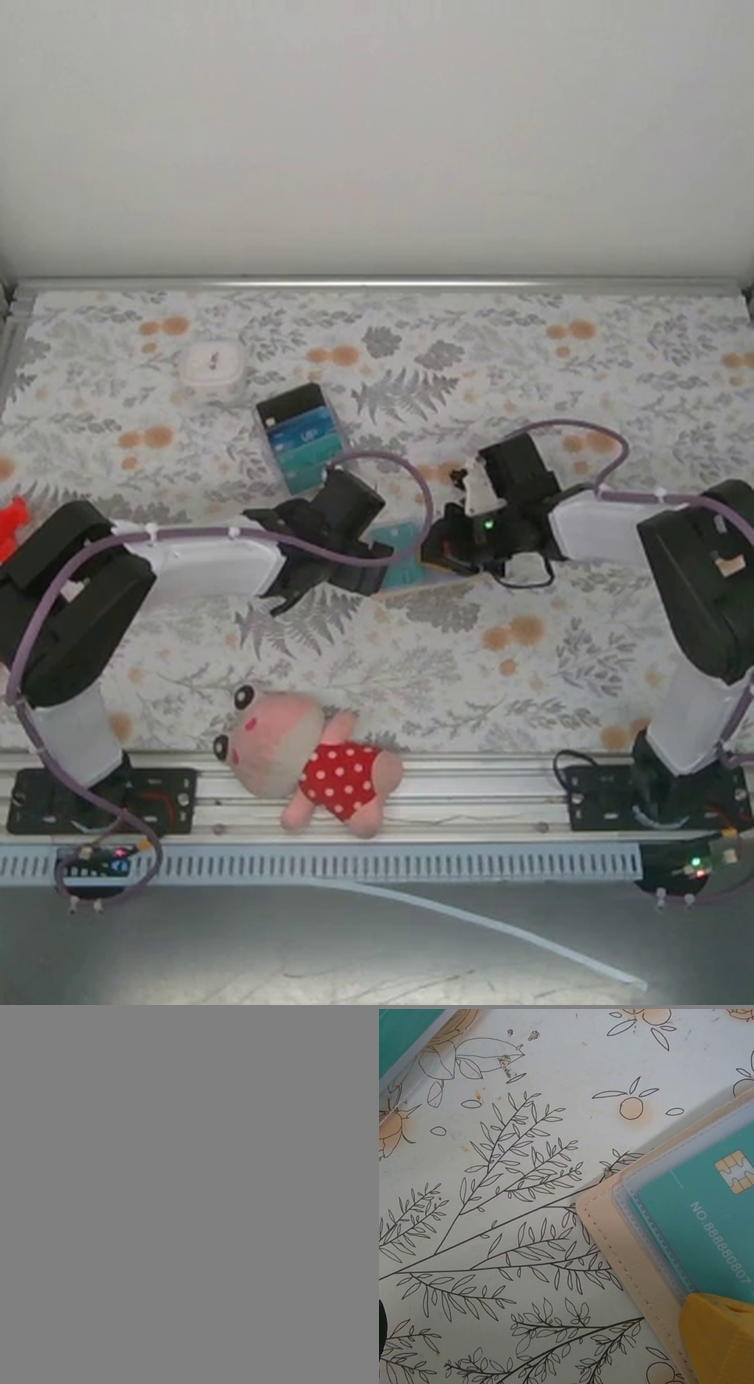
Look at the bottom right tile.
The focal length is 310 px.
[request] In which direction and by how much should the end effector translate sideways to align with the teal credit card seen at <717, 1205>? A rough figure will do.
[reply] 2 inches to the right.
